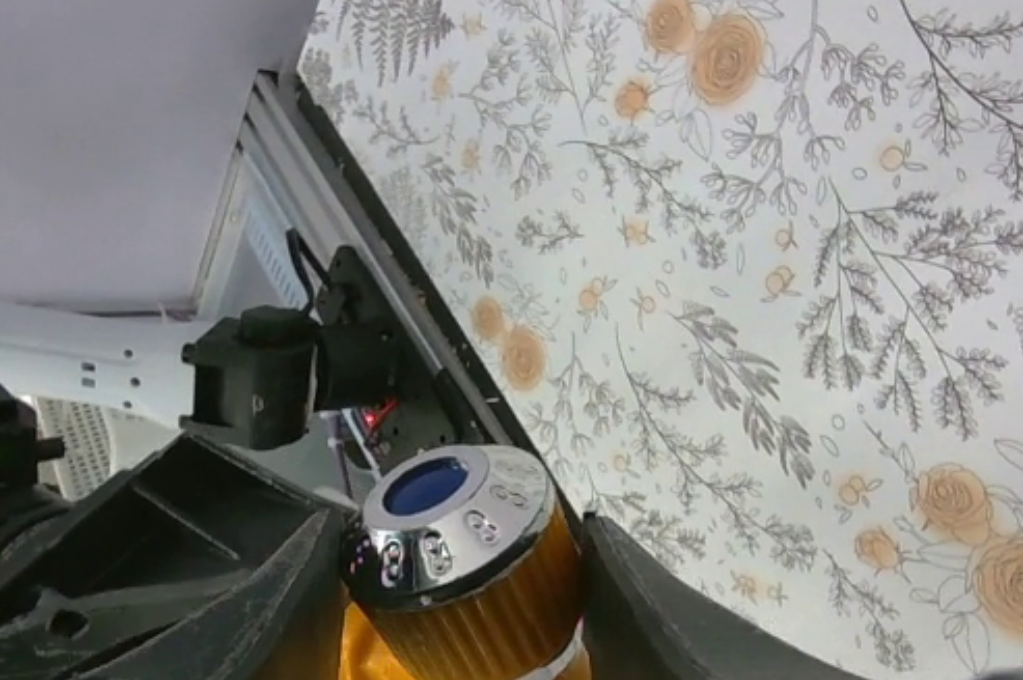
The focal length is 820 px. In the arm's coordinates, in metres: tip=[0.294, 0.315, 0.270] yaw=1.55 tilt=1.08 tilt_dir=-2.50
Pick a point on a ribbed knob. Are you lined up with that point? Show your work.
Ribbed knob: pixel (451, 560)
Where the gripper would land if lowered straight down: (962, 430)
Offset right in the image ~ 0.016 m, ignoring height (the point only appears left of the landing spot because of the viewpoint)
Offset up in the image ~ 0.000 m
Image right, in the arm's axes = (cos(yaw), sin(yaw)) = (cos(1.55), sin(1.55)) = (0.021, 1.000)
Image up, in the arm's axes = (-sin(yaw), cos(yaw)) = (-1.000, 0.021)
Move = offset right * image right + offset up * image up = 0.016 * (0.021, 1.000) + 0.000 * (-1.000, 0.021) = (0.000, 0.016) m
Target = tip + move = (0.294, 0.315) + (0.000, 0.016) = (0.294, 0.331) m
Length of the move = sqrt(0.000**2 + 0.016**2) = 0.016 m
Lined up (within 0.02 m)? 0.016 < 0.02, so yes
